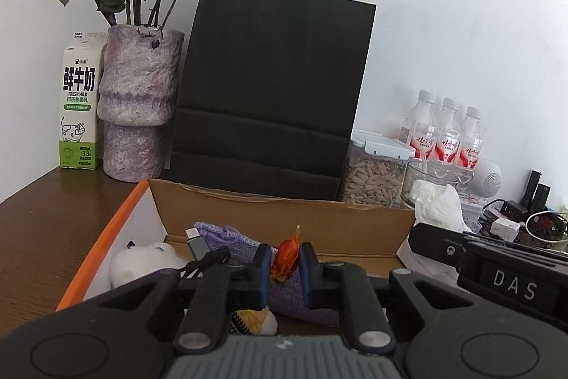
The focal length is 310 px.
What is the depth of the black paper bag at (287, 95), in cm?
44.2
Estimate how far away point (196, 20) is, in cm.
38.5
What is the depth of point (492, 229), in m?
0.510
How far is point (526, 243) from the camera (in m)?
0.489
